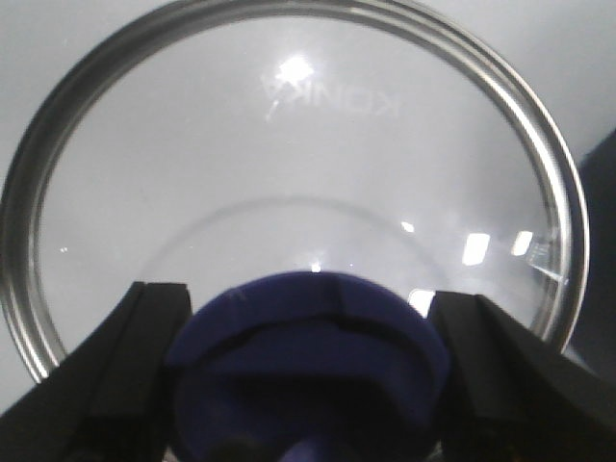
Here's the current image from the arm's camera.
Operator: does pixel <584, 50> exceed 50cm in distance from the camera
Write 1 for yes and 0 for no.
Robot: 0
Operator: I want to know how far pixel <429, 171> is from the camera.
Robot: ~23.0cm
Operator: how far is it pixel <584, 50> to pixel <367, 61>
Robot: ~10.5cm
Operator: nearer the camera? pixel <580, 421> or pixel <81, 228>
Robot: pixel <580, 421>
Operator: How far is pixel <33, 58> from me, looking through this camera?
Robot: ~21.3cm
